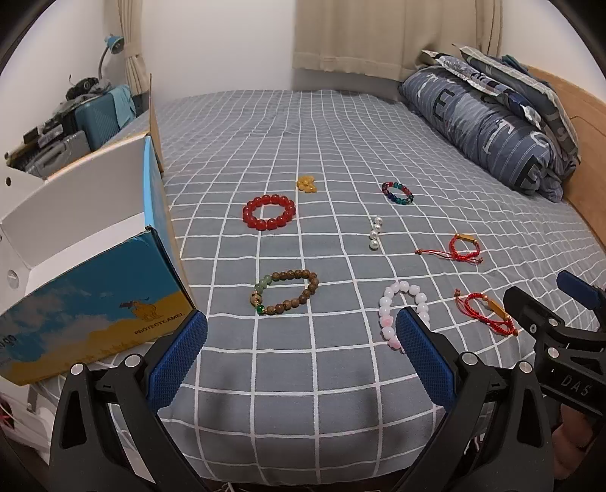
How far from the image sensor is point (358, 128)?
0.724 m

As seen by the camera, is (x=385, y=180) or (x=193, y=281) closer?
(x=193, y=281)

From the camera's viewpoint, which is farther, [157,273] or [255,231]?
[255,231]

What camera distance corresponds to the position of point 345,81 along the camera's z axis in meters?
0.982

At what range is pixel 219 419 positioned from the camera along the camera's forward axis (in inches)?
5.42

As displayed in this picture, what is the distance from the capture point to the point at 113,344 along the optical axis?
5.88 inches

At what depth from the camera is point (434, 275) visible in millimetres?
247

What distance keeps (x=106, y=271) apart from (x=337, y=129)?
753mm

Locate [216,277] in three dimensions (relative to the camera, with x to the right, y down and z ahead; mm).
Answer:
(-91, 31, 238)

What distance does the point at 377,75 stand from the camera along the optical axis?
846mm

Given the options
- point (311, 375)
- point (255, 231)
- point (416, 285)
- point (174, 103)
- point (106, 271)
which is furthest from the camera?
point (174, 103)

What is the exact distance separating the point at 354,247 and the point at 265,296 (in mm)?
122

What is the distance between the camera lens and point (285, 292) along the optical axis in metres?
0.228

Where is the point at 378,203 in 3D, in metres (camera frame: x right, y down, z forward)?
(0.121, -0.071, 0.348)

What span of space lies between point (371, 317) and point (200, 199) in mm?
301

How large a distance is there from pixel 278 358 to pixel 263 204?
8.96 inches

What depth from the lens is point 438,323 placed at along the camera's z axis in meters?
0.196
